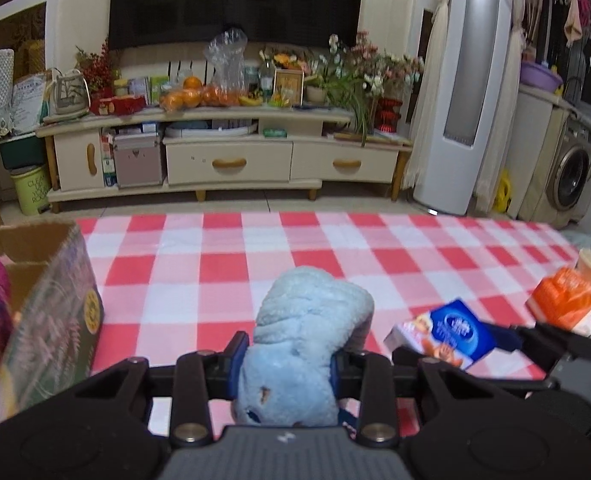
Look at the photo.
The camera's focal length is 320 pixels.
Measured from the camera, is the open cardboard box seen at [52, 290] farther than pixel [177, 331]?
nope

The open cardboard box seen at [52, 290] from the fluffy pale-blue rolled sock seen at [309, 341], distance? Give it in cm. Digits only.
15.7

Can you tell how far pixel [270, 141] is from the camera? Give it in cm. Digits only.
126.2

